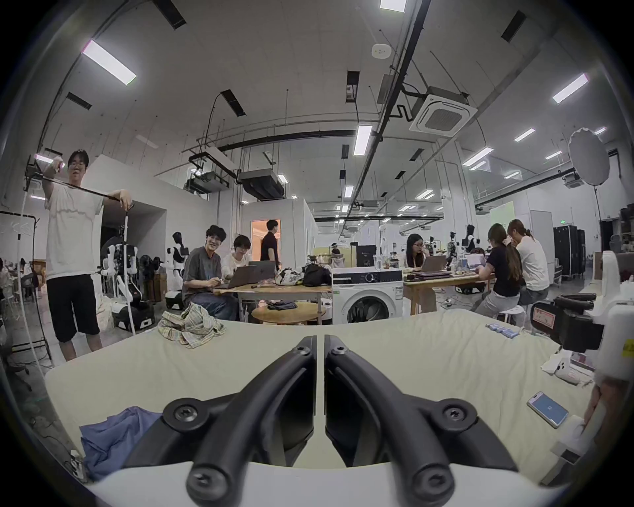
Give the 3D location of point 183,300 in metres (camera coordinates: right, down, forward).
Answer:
(-1.278, 0.447, 1.475)

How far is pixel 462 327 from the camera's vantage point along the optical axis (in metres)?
0.741

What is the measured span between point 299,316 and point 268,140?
382.8cm

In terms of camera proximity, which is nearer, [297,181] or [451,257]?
[451,257]

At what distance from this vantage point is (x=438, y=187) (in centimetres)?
634.5

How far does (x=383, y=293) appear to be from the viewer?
1.422 m

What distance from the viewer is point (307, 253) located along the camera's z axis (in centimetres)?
686.7

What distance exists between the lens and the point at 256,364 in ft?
1.985

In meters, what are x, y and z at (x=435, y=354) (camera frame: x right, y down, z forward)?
(0.462, 0.390, 0.574)

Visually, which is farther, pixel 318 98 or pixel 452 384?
pixel 318 98

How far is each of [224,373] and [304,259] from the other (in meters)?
5.973

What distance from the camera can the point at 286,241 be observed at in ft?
21.262

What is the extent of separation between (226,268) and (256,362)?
66.19 inches

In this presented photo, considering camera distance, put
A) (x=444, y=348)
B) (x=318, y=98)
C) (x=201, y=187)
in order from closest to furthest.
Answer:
(x=444, y=348) → (x=318, y=98) → (x=201, y=187)

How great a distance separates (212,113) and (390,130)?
5.749 meters

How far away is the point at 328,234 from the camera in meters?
8.537

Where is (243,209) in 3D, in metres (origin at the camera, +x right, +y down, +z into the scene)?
(-2.687, -1.641, 6.432)

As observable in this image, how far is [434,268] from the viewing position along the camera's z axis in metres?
1.743

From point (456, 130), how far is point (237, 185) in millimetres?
6620

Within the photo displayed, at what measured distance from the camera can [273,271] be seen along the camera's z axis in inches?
73.94

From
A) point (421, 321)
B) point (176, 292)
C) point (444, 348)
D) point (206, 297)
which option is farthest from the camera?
point (176, 292)

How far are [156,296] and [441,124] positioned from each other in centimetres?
710.0

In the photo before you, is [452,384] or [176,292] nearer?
[452,384]
